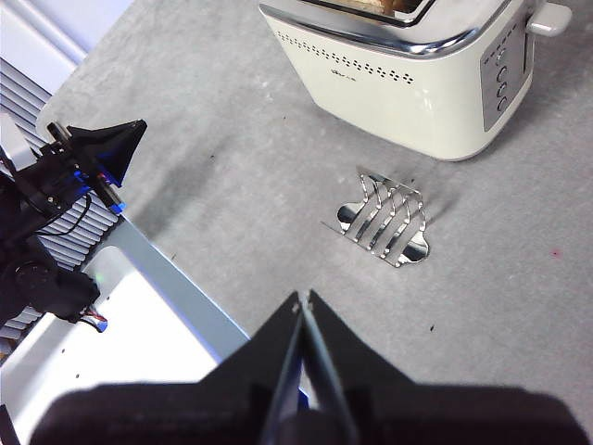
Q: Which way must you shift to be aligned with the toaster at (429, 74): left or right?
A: right
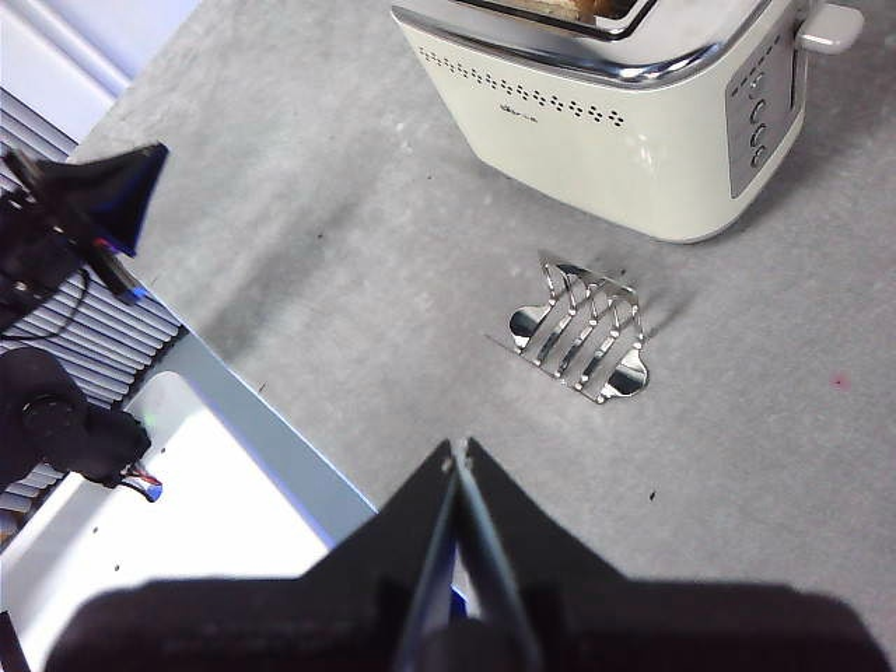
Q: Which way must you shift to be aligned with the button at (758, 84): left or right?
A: right
